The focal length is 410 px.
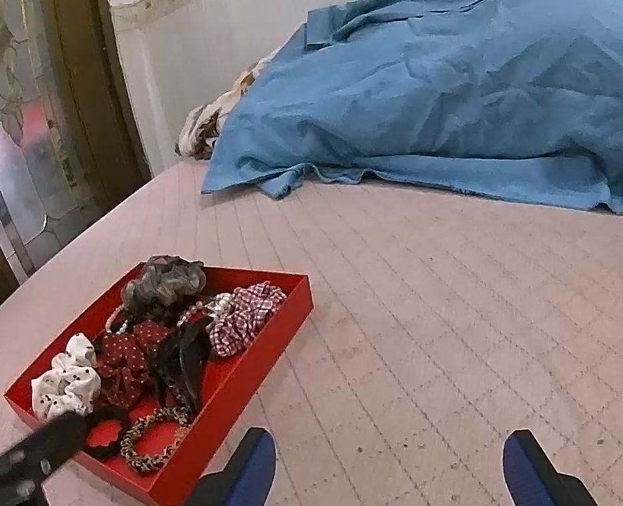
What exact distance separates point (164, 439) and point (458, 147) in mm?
549

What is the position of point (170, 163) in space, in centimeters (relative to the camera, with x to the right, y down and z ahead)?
(-50.7, -32.7, 138.6)

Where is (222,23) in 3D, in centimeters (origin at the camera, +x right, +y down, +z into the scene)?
(-28.3, -67.1, 104.4)

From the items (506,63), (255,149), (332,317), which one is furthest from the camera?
(255,149)

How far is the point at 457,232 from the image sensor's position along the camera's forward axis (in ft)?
1.521

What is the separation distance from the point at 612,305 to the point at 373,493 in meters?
0.276

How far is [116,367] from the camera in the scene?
0.327m

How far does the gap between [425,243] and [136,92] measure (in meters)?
1.189

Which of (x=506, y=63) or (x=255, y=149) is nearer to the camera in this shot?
(x=506, y=63)

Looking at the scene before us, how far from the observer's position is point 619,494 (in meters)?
0.157

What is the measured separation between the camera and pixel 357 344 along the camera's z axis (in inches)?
13.06

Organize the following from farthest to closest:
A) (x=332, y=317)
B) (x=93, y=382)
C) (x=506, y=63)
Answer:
1. (x=506, y=63)
2. (x=332, y=317)
3. (x=93, y=382)

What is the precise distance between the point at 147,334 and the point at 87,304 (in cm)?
22.6

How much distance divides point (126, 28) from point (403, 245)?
1244mm

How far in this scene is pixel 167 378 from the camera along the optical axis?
0.289 metres

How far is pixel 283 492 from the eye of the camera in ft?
0.723

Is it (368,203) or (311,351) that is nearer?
(311,351)

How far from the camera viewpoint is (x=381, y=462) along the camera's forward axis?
0.742 feet

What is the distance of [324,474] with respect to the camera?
227mm

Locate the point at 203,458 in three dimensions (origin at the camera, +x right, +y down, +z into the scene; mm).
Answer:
(-77, 132, 244)

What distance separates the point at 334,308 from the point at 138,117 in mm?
1182

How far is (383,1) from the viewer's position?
0.810 metres
